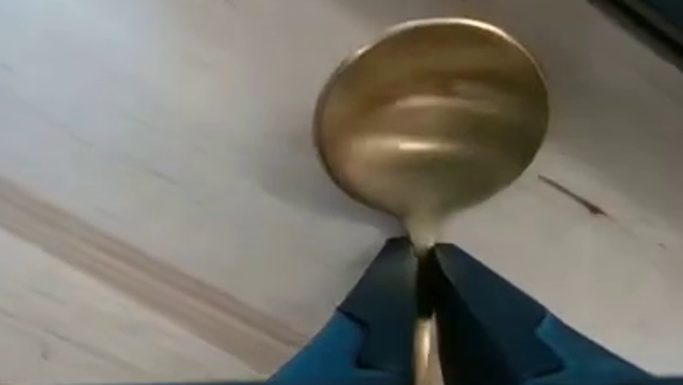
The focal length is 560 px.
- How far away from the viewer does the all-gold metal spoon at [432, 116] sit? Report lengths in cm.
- Depth: 10.1 centimeters.
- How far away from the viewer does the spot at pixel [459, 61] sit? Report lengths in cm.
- Depth: 9.8 centimeters.
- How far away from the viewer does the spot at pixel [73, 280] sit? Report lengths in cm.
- Depth: 11.7 centimeters.
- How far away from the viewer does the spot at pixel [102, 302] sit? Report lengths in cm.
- Depth: 11.8 centimeters.
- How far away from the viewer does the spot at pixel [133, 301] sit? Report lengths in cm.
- Depth: 11.8 centimeters.
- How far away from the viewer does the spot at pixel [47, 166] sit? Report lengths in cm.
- Depth: 11.0 centimeters.
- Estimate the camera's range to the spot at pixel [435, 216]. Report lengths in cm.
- About 10.7 centimeters from the camera.
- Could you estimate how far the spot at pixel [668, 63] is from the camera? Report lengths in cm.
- The depth is 9.9 centimeters.
